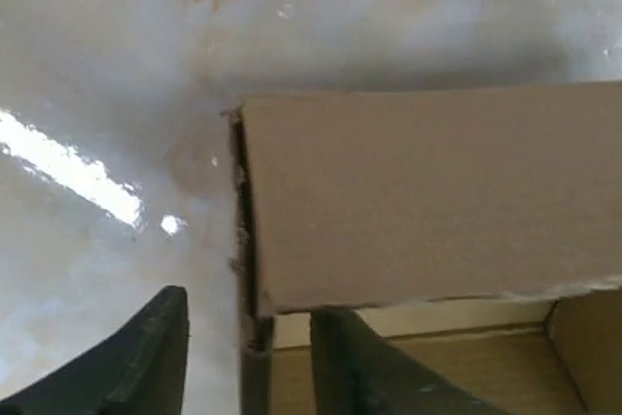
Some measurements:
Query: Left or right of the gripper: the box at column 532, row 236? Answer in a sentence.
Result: To reach the box at column 532, row 236, the hand has to go right.
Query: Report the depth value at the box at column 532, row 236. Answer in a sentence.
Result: From the viewpoint of this photo, the box at column 532, row 236 is 10.3 centimetres away.
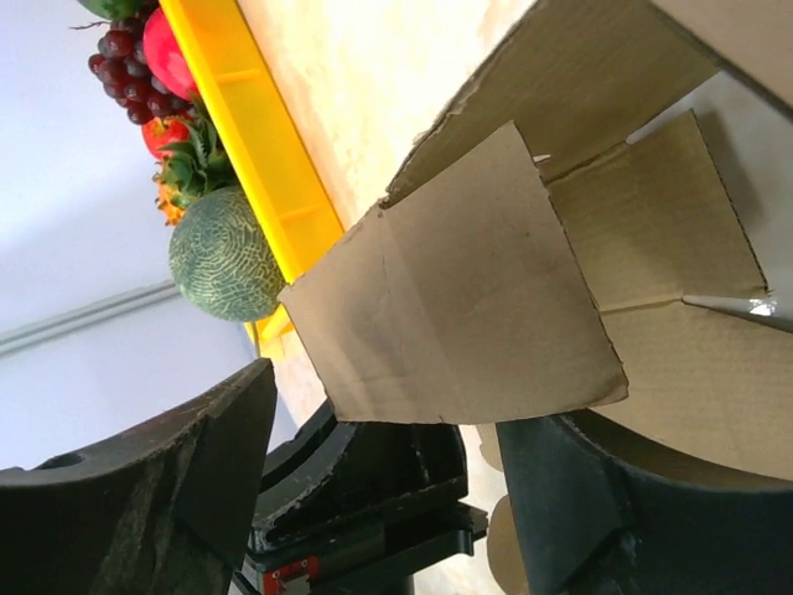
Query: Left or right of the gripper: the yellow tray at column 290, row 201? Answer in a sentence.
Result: To reach the yellow tray, the hand has to go left.
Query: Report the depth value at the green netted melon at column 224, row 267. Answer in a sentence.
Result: From the viewpoint of this photo, the green netted melon at column 224, row 267 is 38.4 centimetres away.
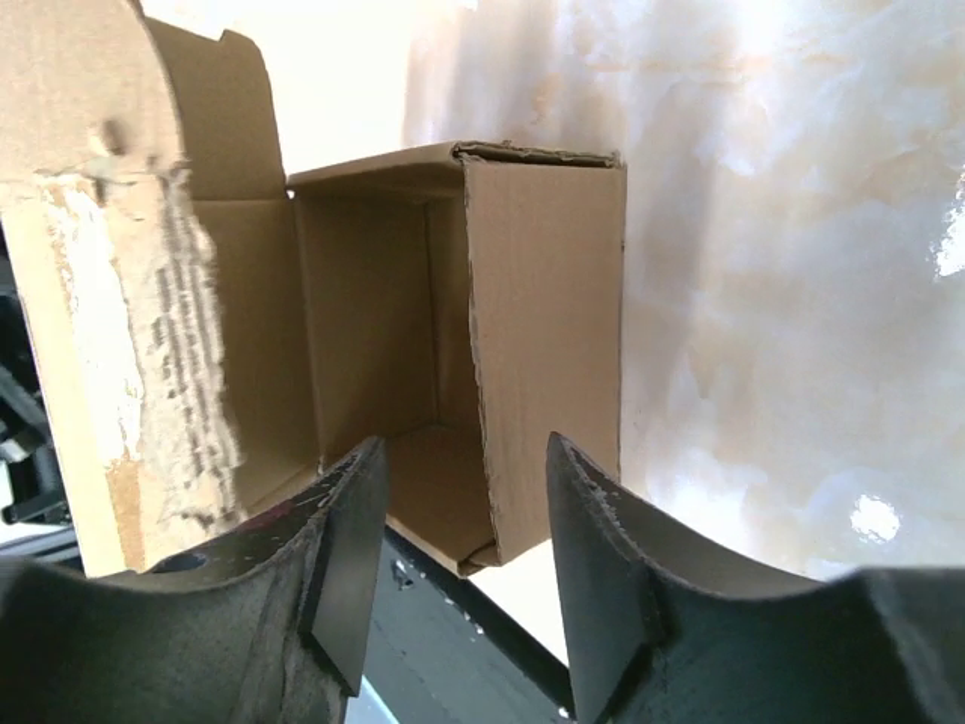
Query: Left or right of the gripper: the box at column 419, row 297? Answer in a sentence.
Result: To reach the box at column 419, row 297, the hand has to go left.
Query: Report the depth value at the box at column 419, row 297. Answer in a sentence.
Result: From the viewpoint of this photo, the box at column 419, row 297 is 24.4 centimetres away.
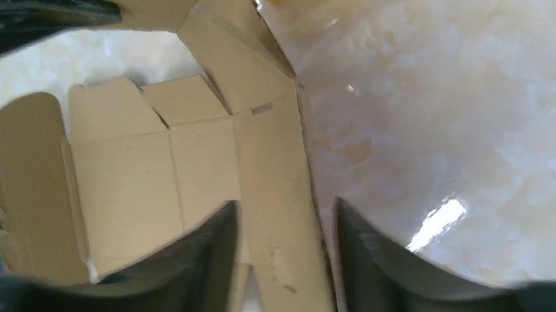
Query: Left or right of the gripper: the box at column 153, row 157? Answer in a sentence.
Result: To reach the box at column 153, row 157, the hand has to go left.
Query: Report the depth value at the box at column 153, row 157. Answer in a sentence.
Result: From the viewpoint of this photo, the box at column 153, row 157 is 27.6 centimetres away.
